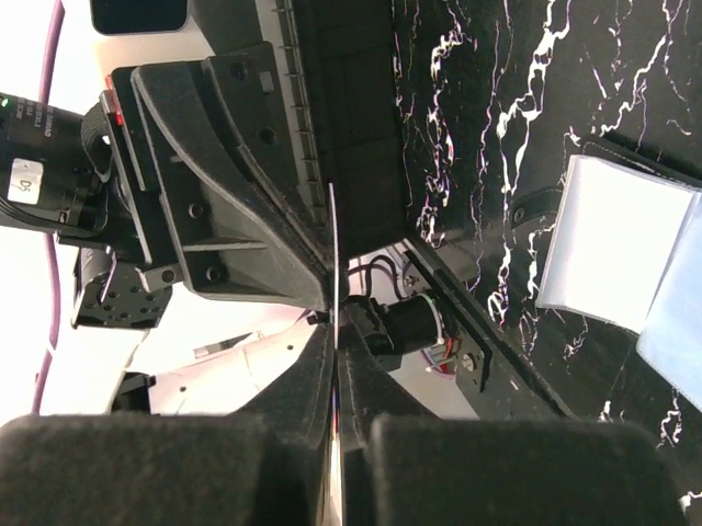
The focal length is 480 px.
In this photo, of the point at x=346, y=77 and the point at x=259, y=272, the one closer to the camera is the point at x=259, y=272.
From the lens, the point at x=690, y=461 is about eleven inches away.
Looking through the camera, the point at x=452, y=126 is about seventeen inches away.
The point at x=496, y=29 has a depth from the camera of thirteen inches.
